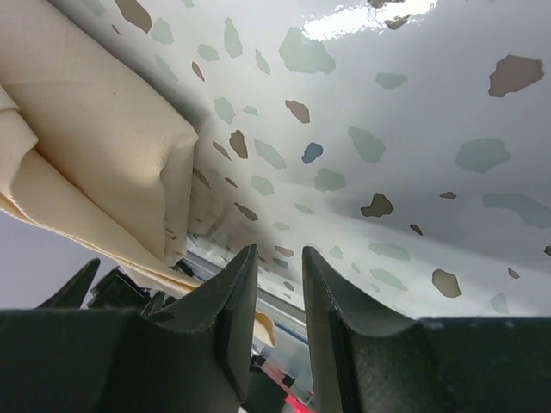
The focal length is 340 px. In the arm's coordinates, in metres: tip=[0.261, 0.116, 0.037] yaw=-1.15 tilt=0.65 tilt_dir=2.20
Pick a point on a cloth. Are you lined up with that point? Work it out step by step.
Cloth: pixel (96, 150)
Spot straight below the gripper: (317, 205)
Offset right in the picture ≈ -0.093 m
Offset up in the picture ≈ 0.020 m
Picture right, in the arm's axes = (cos(yaw), sin(yaw)) = (cos(-1.15), sin(-1.15)) = (0.408, -0.913)
Picture up, in the arm's axes = (-sin(yaw), cos(yaw)) = (0.913, 0.408)
Move = offset right × picture right + offset up × picture up = -0.093 × (0.408, -0.913) + 0.020 × (0.913, 0.408) = (-0.020, 0.093) m
Target = tip + move = (0.261, 0.116) + (-0.020, 0.093) = (0.241, 0.209) m
Length of the move = √((-0.020)² + 0.093²) = 0.095 m
Lined up (within 0.02 m)? 0.095 ≥ 0.02, so no
